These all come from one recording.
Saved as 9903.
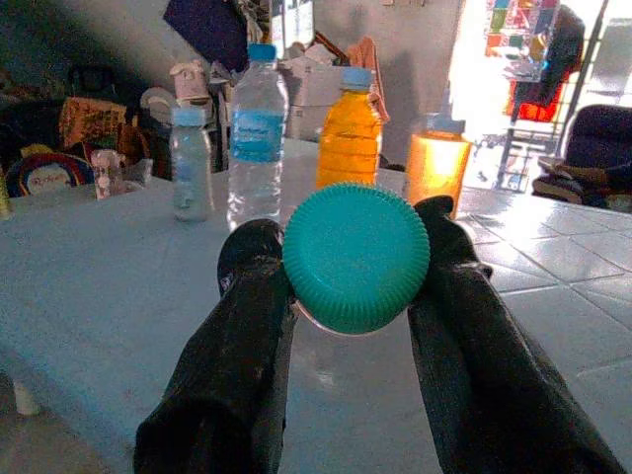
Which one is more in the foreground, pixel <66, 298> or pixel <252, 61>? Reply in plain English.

Pixel <66, 298> is closer.

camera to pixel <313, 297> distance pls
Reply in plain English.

I'd say 8.2 centimetres.

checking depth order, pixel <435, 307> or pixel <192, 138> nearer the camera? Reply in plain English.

Closer: pixel <435, 307>

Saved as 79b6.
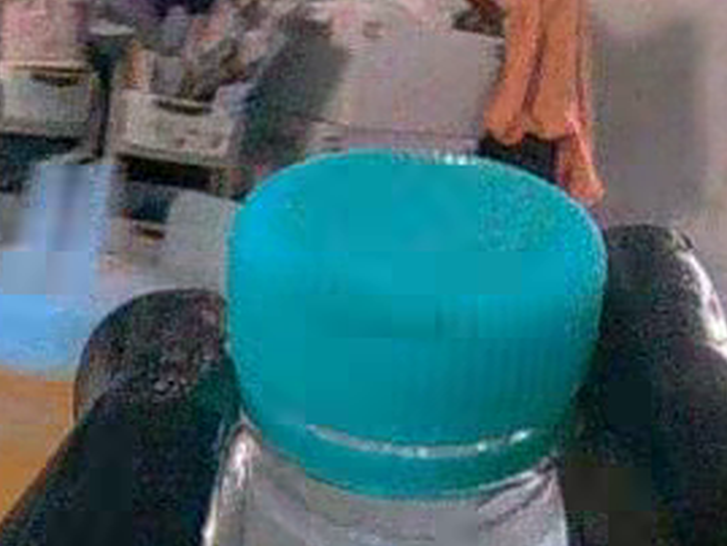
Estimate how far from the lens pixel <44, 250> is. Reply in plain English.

It's about 18.4 centimetres away.

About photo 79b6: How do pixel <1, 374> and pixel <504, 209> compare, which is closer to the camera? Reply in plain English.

It's pixel <504, 209>.

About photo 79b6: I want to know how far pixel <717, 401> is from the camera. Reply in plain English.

Around 7.4 centimetres.

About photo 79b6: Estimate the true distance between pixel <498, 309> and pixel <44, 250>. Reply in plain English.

Straight line: 12.5 centimetres.

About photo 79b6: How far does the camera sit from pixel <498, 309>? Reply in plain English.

Looks like 7.7 centimetres.

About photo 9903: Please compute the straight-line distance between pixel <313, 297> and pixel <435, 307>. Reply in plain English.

Roughly 2.4 centimetres in a straight line.

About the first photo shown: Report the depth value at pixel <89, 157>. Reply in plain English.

Approximately 152.1 centimetres.

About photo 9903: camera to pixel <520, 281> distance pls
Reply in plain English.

I'd say 43.1 centimetres.

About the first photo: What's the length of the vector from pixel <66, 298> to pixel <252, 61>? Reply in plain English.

Best guess: 28.7 centimetres.

